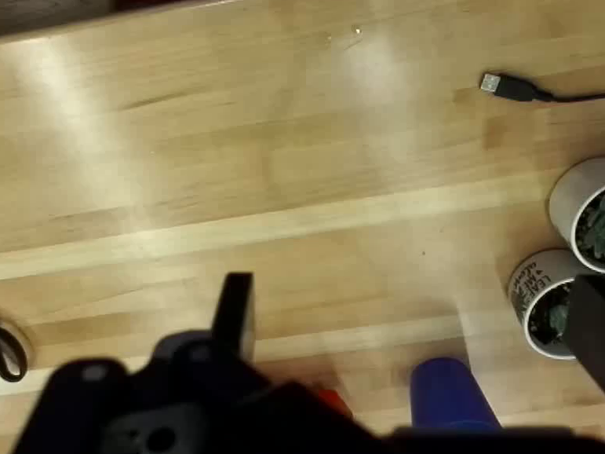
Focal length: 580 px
Distance of the spot at (60,108) from the lens? In inches, please.
Answer: 18.4
What's the distance to the spot at (290,301) from the camera position? In inches, please.
Answer: 21.2
Find the distance between the spot at (329,259) and the camera. In inches, please.
Answer: 20.4
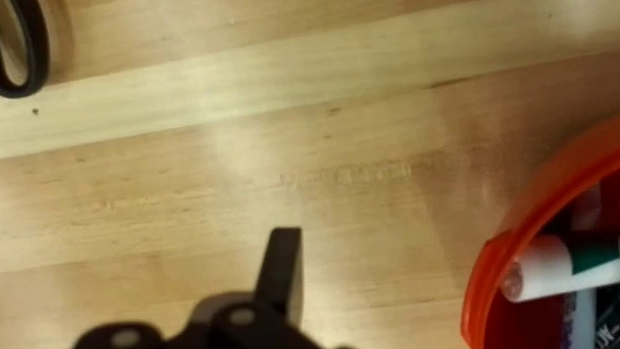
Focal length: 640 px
Distance of the spot at (603,154) from the lens? In inches, please.
Answer: 6.6
What's the distance to the spot at (475,47) from the camera position? In inches, please.
Answer: 9.1
Find the distance between the spot at (48,341) and the camera. In inches, please.
Answer: 12.8
